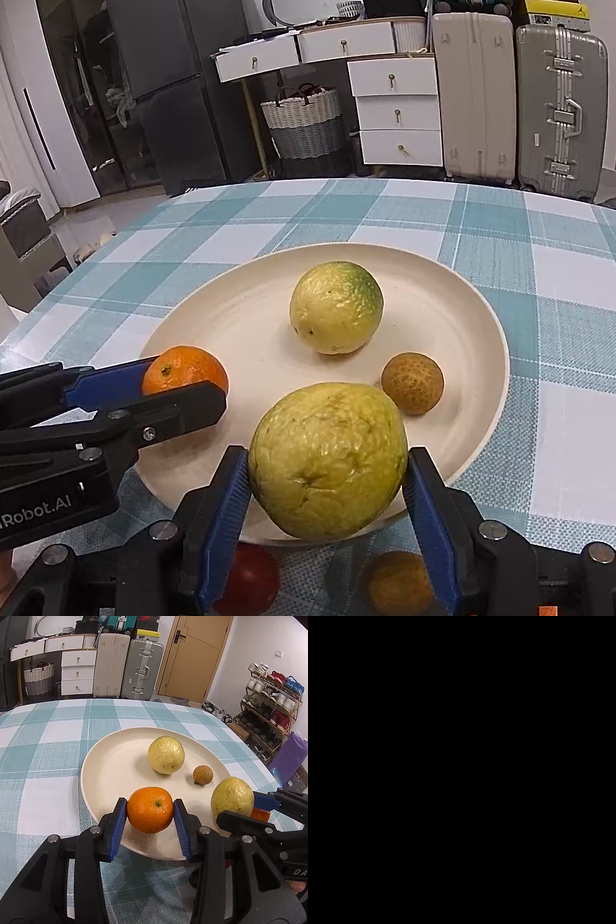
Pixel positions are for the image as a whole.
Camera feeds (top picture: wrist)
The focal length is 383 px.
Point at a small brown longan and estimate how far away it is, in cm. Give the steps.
Position in the image: (412, 383)
Opposite edges: (393, 357), (435, 406)
Apparent size = √((435 − 393)² + (406 − 357)²) = 65 px
True size ≈ 3.1 cm
Distance = focal length × true size ÷ apparent size = 383 × 3.1 ÷ 65 = 18.3 cm
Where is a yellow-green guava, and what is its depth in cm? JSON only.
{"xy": [328, 460], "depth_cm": 10.4}
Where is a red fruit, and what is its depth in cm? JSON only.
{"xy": [250, 582], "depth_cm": 12.2}
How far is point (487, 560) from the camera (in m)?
0.069
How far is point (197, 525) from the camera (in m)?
0.079
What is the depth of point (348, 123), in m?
1.604
